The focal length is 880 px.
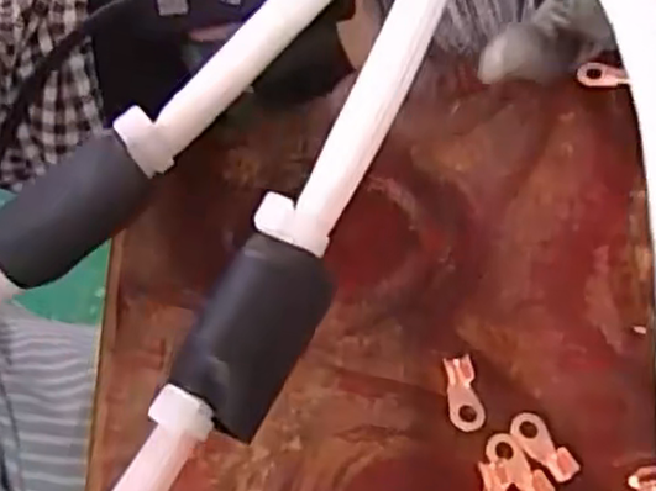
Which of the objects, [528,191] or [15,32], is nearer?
[15,32]

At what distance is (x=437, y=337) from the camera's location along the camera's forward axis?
32.0 centimetres

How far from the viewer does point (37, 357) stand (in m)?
0.435

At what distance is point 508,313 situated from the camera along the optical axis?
0.325 meters

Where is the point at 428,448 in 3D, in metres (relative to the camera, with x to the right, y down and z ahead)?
(0.033, 0.069, 0.300)

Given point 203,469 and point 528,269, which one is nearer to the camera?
point 203,469

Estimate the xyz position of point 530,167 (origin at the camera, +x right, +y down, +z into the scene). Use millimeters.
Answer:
(80, -31, 358)

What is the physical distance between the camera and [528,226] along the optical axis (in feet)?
1.134

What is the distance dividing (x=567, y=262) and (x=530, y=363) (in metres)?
0.045

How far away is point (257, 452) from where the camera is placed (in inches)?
11.71

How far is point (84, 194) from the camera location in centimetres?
15.6

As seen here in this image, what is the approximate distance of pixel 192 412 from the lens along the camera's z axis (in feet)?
0.443

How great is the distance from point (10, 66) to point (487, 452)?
0.691 feet

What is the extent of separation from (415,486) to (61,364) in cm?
21.5

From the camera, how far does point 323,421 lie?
301 millimetres

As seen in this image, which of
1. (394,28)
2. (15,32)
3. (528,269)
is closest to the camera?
(394,28)

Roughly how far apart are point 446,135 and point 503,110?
26mm

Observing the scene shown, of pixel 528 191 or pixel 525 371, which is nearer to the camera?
pixel 525 371

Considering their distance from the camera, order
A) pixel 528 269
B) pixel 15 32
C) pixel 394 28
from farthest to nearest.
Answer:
pixel 528 269 > pixel 15 32 > pixel 394 28

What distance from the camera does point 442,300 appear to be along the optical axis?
327 mm

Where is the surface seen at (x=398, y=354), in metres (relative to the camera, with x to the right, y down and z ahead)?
(0.025, 0.039, 0.316)

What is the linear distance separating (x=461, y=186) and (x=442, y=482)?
118 millimetres

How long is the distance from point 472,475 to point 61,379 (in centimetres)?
22.0
